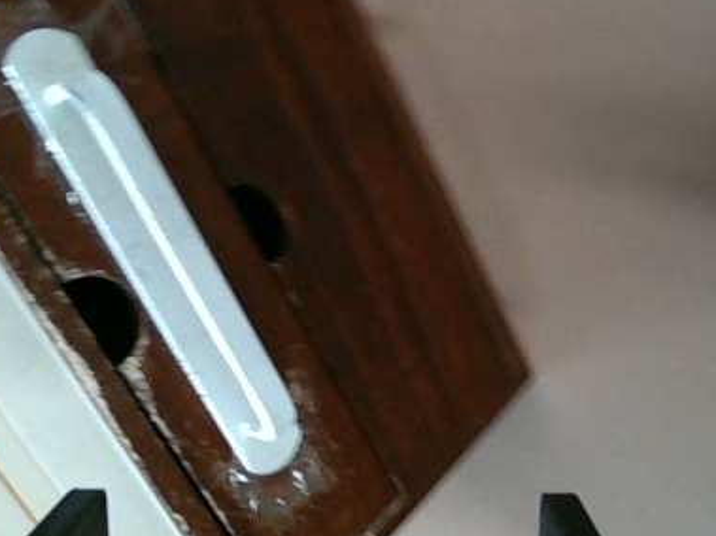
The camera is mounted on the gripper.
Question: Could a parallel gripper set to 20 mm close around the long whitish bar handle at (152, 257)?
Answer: No.

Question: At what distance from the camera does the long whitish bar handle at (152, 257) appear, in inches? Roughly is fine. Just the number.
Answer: 12

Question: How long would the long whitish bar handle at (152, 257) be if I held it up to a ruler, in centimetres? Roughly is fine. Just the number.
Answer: 22

